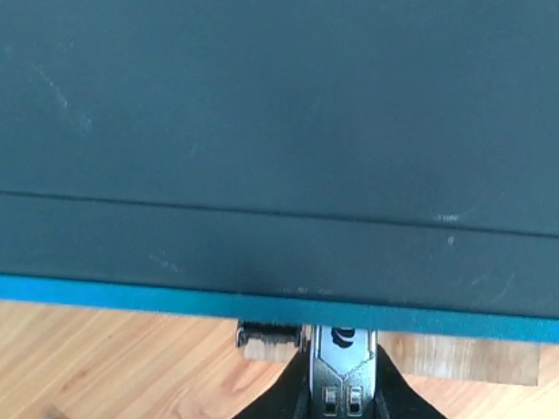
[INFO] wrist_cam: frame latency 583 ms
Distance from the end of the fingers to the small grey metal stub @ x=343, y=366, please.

1.5 inches

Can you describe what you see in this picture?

A scuffed dark grey panel with a blue edge fills most of the view, with a shiny metal piece between black gripper parts below it and a light wood surface underneath.

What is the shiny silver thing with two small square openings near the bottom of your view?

A metal piece resembling a USB plug

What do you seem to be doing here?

Possibly plugging in a metal connector

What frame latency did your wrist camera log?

The logged frame latency was 583 ms.

